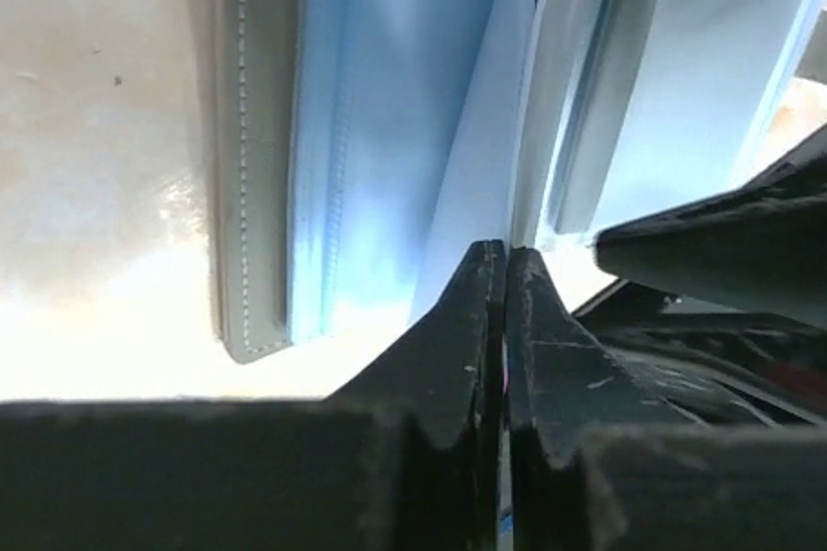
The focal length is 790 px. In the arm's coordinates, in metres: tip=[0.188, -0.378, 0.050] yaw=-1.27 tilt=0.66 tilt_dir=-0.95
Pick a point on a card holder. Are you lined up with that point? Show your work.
Card holder: pixel (514, 38)
Where the gripper would land, going straight down: (413, 179)
Gap right in the picture ≈ 0.019 m
Gap up in the picture ≈ 0.032 m
Picture right, in the arm's axes = (cos(yaw), sin(yaw)) = (cos(-1.27), sin(-1.27)) = (0.296, -0.955)
Picture up, in the arm's axes = (-sin(yaw), cos(yaw)) = (0.955, 0.296)
Move = gap right * picture right + gap up * picture up = 0.019 * (0.296, -0.955) + 0.032 * (0.955, 0.296) = (0.036, -0.009) m
Goal = tip + move = (0.188, -0.378) + (0.036, -0.009) = (0.224, -0.387) m
Length of the move = sqrt(0.036^2 + (-0.009)^2) = 0.037 m
Lined up (within 0.02 m)? 0.037 >= 0.02, so no
